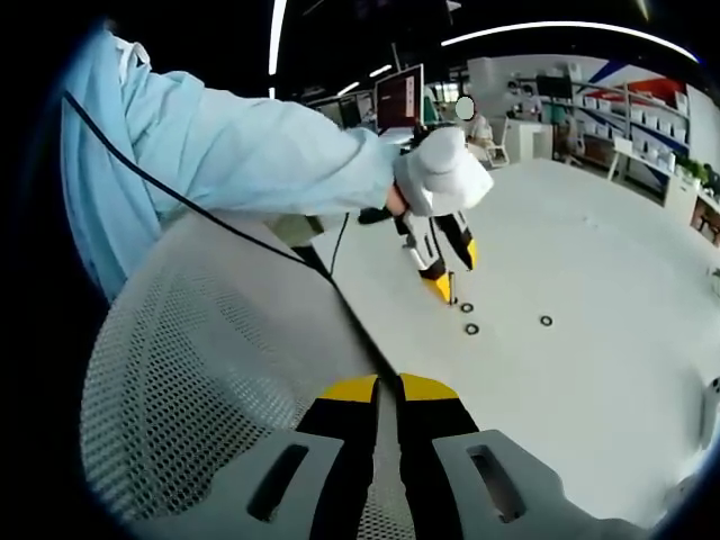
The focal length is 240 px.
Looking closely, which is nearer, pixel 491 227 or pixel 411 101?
pixel 491 227

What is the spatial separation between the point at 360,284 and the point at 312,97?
5036 millimetres

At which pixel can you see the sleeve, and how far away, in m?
(225,159), 0.174 m

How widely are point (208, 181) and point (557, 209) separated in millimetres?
728

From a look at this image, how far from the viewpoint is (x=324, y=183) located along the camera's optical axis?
0.213 metres

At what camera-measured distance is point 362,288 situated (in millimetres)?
418

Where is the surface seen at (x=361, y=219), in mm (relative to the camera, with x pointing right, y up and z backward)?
(-38, 133, -624)

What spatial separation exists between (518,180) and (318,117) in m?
0.754

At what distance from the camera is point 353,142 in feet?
0.709

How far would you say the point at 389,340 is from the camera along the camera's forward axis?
31.8 cm

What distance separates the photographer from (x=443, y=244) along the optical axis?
46.8 centimetres

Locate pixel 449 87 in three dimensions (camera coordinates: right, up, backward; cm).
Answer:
(136.4, 339.7, -330.2)

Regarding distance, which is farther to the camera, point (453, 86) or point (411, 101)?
point (453, 86)

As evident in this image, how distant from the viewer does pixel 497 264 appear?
1.266 feet

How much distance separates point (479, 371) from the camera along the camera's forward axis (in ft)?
0.810

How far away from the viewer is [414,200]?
215 mm

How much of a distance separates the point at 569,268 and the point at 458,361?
28.4cm

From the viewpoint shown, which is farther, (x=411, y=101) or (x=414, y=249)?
(x=411, y=101)
